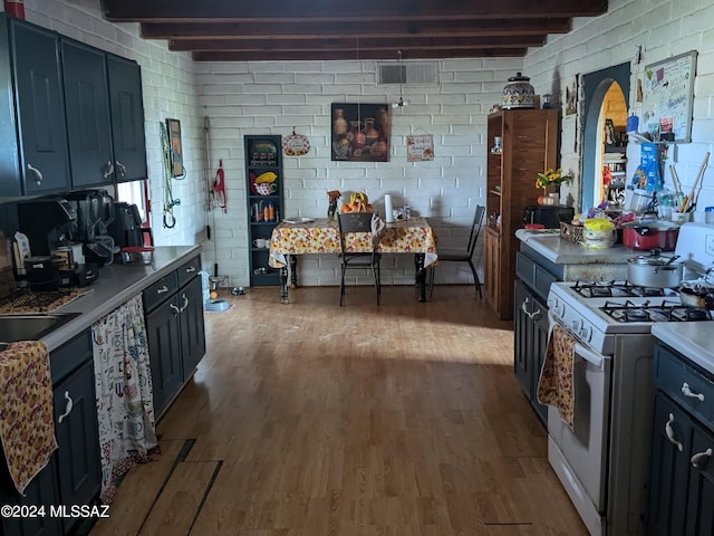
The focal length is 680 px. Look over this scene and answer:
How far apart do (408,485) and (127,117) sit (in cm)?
260

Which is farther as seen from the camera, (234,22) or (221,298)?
(221,298)

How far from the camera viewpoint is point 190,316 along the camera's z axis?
4145 mm

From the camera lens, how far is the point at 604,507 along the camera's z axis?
247cm

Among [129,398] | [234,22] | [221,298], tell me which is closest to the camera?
[129,398]

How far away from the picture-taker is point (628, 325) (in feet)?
7.67

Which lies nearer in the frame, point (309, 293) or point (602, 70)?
point (602, 70)

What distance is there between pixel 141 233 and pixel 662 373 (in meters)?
3.03

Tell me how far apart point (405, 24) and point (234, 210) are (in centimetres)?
284

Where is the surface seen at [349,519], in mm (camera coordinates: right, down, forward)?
(-29, 1020, 2746)

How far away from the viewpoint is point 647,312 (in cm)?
246

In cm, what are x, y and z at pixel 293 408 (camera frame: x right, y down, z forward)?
(-37, 81, 392)

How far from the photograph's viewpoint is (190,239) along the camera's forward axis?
6.50m

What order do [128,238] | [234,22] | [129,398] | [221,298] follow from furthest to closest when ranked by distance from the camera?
1. [221,298]
2. [234,22]
3. [128,238]
4. [129,398]

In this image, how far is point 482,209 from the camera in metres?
6.66

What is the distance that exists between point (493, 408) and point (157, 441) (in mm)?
1843

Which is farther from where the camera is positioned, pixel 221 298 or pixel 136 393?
pixel 221 298

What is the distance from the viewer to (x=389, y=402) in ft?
13.1

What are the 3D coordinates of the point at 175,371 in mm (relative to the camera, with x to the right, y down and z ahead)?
(-1031, 587, 3852)

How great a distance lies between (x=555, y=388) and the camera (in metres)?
2.79

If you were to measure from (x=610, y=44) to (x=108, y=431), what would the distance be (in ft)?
12.5

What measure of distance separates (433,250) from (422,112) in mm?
1573

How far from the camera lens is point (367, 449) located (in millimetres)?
3371
